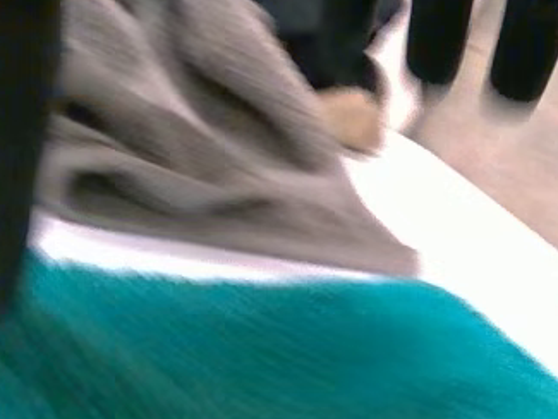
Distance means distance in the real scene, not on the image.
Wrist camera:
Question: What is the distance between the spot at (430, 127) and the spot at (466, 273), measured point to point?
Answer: Around 16.2 inches, point to point.

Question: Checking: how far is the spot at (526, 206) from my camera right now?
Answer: 29.1 inches or so.

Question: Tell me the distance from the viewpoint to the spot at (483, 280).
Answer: Around 20.0 inches.

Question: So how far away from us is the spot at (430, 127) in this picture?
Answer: About 34.8 inches from the camera.

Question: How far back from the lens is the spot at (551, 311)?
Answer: Around 20.0 inches.

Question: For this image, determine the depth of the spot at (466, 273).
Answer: It's 19.9 inches away.

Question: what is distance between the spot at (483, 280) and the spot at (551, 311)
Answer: Around 2.4 inches.

